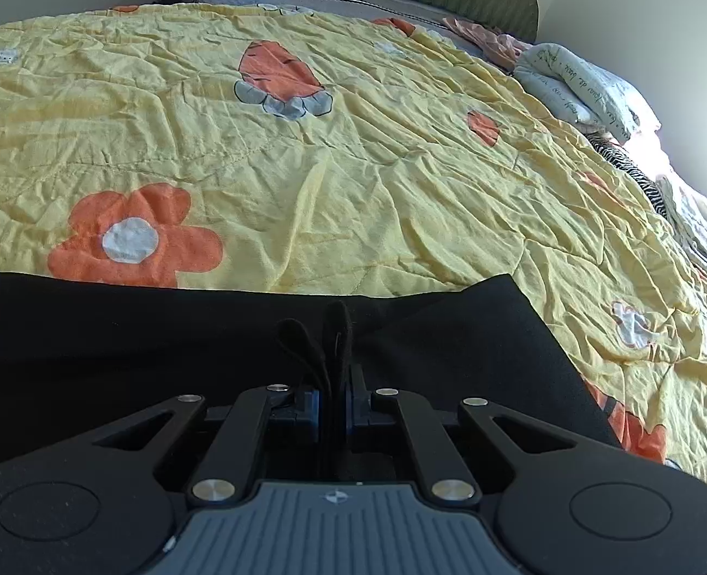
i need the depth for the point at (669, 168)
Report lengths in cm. 83.6cm
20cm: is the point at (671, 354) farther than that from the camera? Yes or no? Yes
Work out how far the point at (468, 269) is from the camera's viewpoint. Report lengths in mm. 277mm
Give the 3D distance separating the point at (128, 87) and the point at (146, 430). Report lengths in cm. 33.8cm
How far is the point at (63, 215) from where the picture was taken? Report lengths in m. 0.196m
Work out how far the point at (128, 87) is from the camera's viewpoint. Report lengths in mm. 291mm
